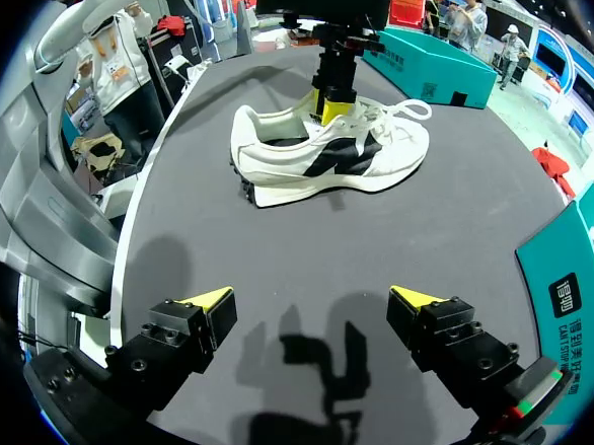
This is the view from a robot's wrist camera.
**Question:** Estimate the true distance between the surface at (303, 225) and the surface at (202, 153).
[A] 18 inches [B] 10 inches
**Answer:** B

**Question:** Estimate the true distance between the surface at (230, 351) and the surface at (280, 126).
[A] 6 inches [B] 11 inches
**Answer:** B

**Question:** Estimate the true distance between the surface at (240, 155) and the surface at (233, 209).
[A] 4 inches [B] 6 inches
**Answer:** A

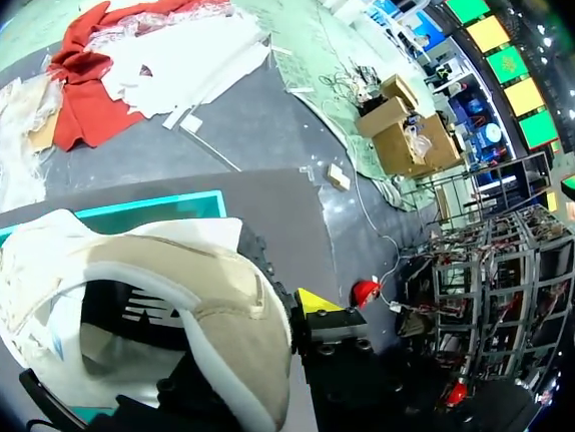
**Question:** Estimate the true distance between the surface at (251, 76) and the surface at (275, 96).
[A] 11 inches [B] 17 inches
**Answer:** A

**Question:** Estimate the true distance between the surface at (447, 168) and the surface at (212, 182).
[A] 130 inches [B] 223 inches [C] 76 inches
**Answer:** A

**Question:** Estimate the true distance between the surface at (384, 76) and the surface at (199, 45).
[A] 215 inches [B] 135 inches
**Answer:** B

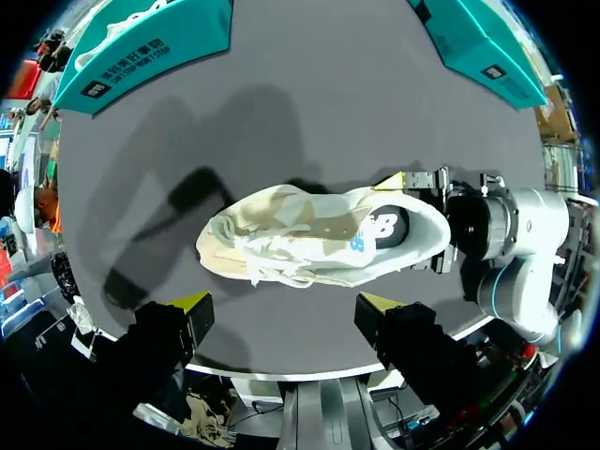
**Question:** Estimate the true distance between the surface at (229, 268) and the surface at (216, 98).
[A] 16 inches [B] 9 inches
**Answer:** B

**Question:** Estimate the true distance between the surface at (268, 192) and the surface at (282, 380).
[A] 16 inches [B] 23 inches
**Answer:** A

**Question:** Estimate the true distance between the surface at (297, 129) and the surface at (313, 358).
[A] 16 inches [B] 31 inches
**Answer:** A

